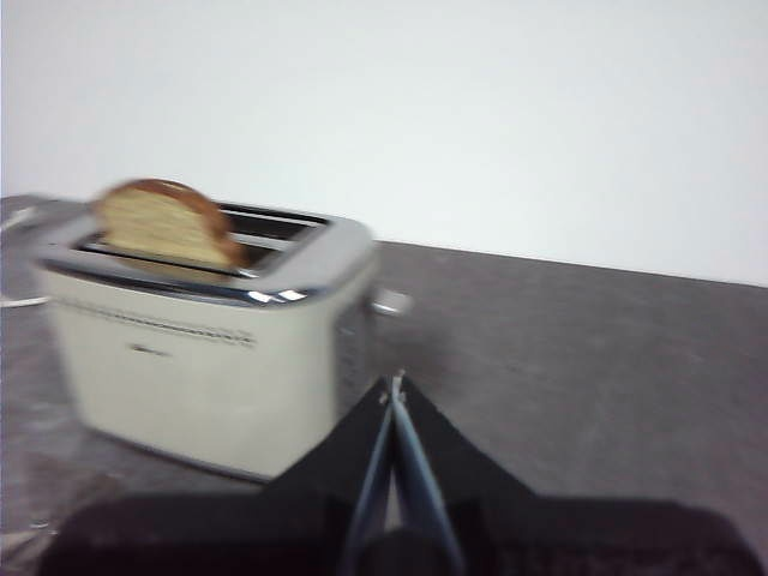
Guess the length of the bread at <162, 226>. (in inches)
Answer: 4.1 inches
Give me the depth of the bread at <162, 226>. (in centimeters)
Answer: 38.2 centimeters
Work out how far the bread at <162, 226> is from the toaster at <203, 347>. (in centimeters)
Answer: 9.0 centimeters
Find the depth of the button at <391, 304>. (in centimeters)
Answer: 43.1 centimeters
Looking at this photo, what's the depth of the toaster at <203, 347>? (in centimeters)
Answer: 37.5 centimeters
